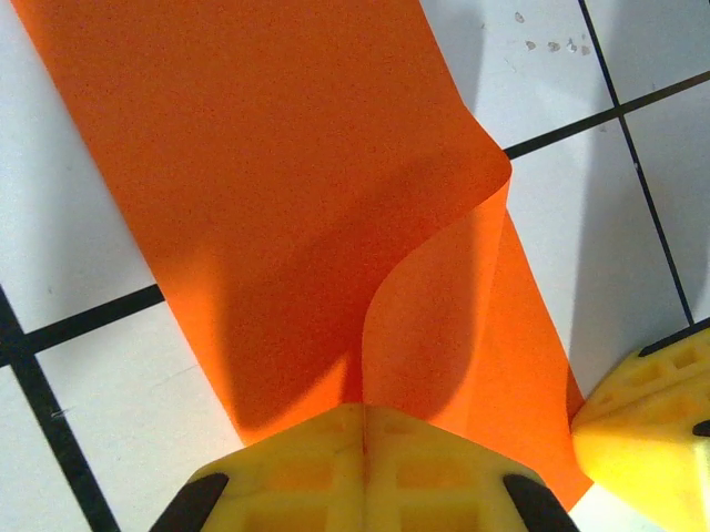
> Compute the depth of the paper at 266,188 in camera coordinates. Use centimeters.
Maybe 10 centimeters.
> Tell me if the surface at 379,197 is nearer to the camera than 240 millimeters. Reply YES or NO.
YES.
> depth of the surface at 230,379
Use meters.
That's 0.09 meters.
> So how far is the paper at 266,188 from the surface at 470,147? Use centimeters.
Just about 6 centimeters.
